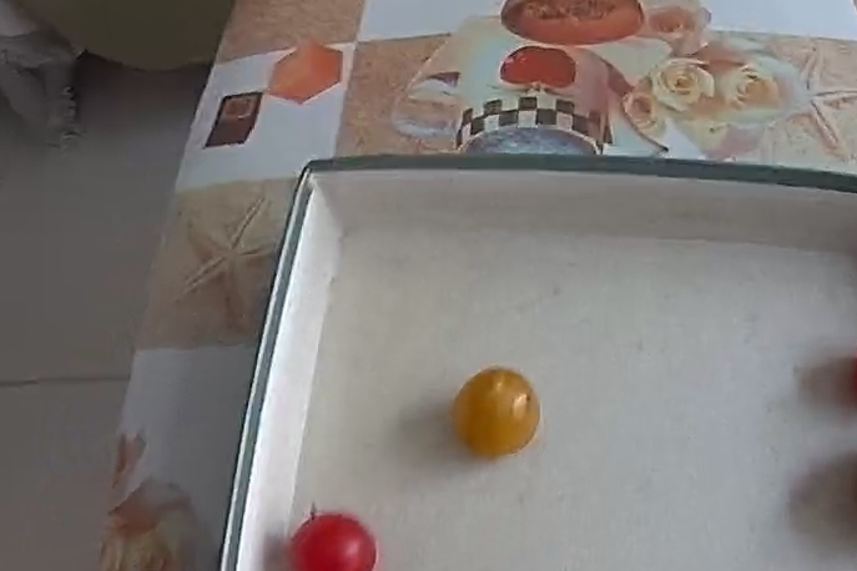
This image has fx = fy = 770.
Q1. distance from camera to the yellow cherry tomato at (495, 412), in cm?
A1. Around 19.9 centimeters

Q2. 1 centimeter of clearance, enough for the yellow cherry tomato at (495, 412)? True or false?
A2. False

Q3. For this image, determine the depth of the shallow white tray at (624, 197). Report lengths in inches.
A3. Around 8.6 inches

